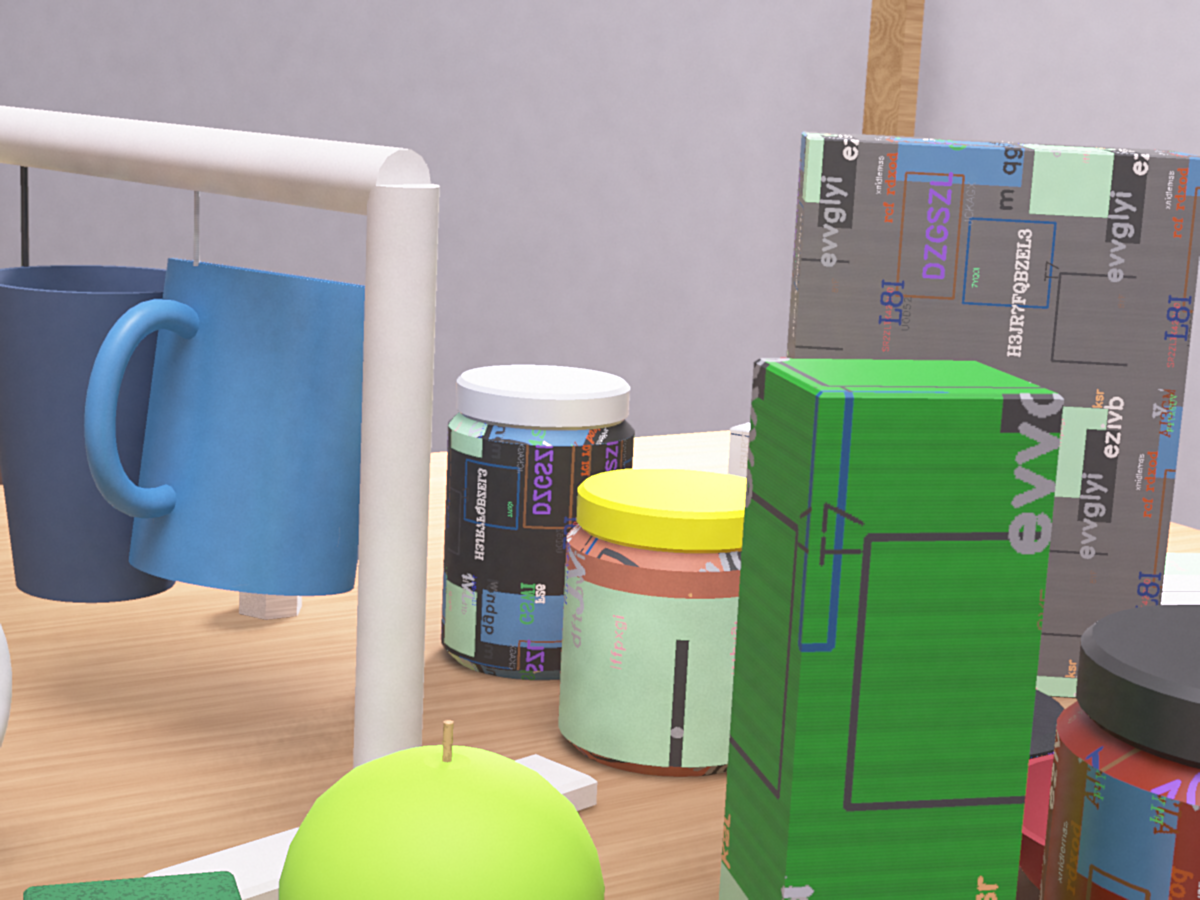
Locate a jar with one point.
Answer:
(521,507)

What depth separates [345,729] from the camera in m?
0.725

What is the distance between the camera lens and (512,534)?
0.775 metres

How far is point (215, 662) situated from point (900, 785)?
1.650 ft

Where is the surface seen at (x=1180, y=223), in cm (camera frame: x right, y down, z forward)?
(22.7, -8.9, 76.3)

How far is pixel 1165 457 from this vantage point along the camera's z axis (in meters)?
0.781

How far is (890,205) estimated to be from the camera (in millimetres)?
767

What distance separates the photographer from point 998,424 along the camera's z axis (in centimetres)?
32.8

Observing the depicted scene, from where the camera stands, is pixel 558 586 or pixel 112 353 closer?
pixel 112 353

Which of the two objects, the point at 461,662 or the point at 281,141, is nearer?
the point at 281,141

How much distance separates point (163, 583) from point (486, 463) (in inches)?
5.39

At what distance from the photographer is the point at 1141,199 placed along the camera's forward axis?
762mm

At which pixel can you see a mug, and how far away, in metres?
(240, 430), 0.645 metres

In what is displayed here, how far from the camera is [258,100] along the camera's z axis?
427.8 centimetres

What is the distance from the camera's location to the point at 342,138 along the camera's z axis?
4169 mm

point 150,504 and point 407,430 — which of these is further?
point 150,504

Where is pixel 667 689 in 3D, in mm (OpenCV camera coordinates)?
(24, 84, 681)

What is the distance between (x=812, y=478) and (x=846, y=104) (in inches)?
130.04

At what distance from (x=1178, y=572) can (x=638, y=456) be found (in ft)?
1.396
